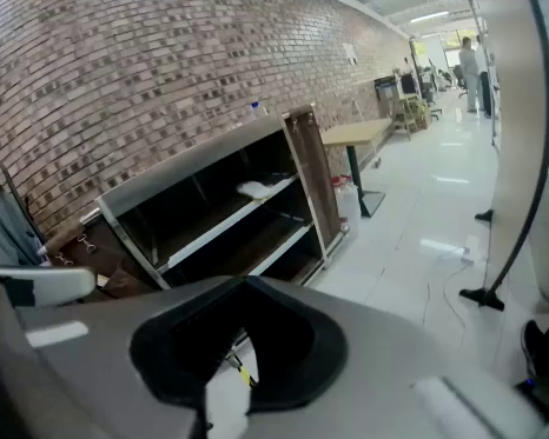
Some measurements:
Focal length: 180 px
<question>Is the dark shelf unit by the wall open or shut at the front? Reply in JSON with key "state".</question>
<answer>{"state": "open"}</answer>
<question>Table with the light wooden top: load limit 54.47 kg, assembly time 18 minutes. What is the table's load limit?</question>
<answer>54.47 kg</answer>
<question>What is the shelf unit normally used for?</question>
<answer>Storing things</answer>
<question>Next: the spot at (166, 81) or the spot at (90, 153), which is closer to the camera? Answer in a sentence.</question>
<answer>It's the spot at (90, 153).</answer>
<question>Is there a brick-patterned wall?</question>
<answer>Yes, there is a brick-patterned wall on the left.</answer>
